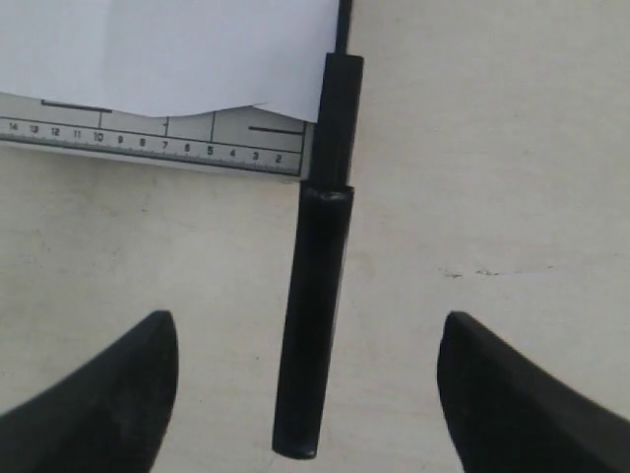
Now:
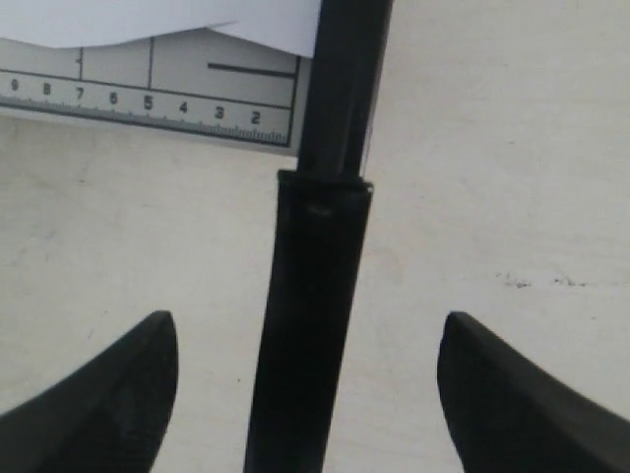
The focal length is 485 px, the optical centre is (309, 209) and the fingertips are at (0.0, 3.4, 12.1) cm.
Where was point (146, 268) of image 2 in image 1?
[188, 274]
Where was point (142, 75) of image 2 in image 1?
[207, 134]
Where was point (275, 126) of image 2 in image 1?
[290, 164]
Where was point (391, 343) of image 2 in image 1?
[369, 323]
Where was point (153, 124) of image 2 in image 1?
[212, 164]
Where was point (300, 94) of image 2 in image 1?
[307, 143]
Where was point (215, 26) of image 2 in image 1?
[256, 104]
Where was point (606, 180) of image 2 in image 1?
[505, 202]
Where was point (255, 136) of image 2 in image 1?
[278, 170]
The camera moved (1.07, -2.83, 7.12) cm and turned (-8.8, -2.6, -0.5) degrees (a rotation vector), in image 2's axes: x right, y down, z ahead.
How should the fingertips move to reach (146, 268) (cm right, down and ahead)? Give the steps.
In image 1: (188, 274)
Lens distortion: small
Without the rotation = (188, 274) rotated by (8.8, 2.6, 0.5) degrees = (212, 198)
Shift in y = 198 - 268 = -70 px
Pixels from centre = 198 - 209 = -11 px
Depth = (focal length * move down - pixels from centre * move ahead) / shift = (485 * (-2.83) - (-11) * 7.12) / (-70) = (-1372.55 - (-78.32)) / (-70) = -1294.23 / (-70) = 18.5 cm
Right of the camera = (x - centre x) * depth / focal length = (146 - 309) * 18.5 / 485 = -6.2 cm
Down from the camera = (y - centre y) * depth / focal length = (268 - 209) * 18.5 / 485 = 2.3 cm
Offset = (right, down, depth) - fingertips = (-6.2, 2.3, 18.5) - (0.0, 3.4, 12.1) = (-6.2, -1.1, 6.4) cm
If I closed now, would that point be between the fingertips? no
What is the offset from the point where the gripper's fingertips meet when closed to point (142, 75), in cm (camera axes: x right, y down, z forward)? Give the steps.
In image 1: (207, 134)
Lens distortion: small
Without the rotation = (207, 134) rotated by (8.8, 2.6, 0.5) degrees = (228, 55)
Shift in x = 228 - 142 = 86 px
Pixels from centre = 228 - 309 = -81 px
Depth = (focal length * move right - pixels from centre * move ahead) / shift = (485 * 1.07 - (-81) * 7.12) / 86 = (518.95 - (-576.72)) / 86 = 1095.67 / 86 = 12.7 cm
Right of the camera = (x - centre x) * depth / focal length = (142 - 309) * 12.7 / 485 = -4.4 cm
Down from the camera = (y - centre y) * depth / focal length = (75 - 209) * 12.7 / 485 = -3.5 cm
Offset = (right, down, depth) - fingertips = (-4.4, -3.5, 12.7) - (0.0, 3.4, 12.1) = (-4.4, -6.9, 0.6) cm
If I closed now, would that point be between the fingertips? no
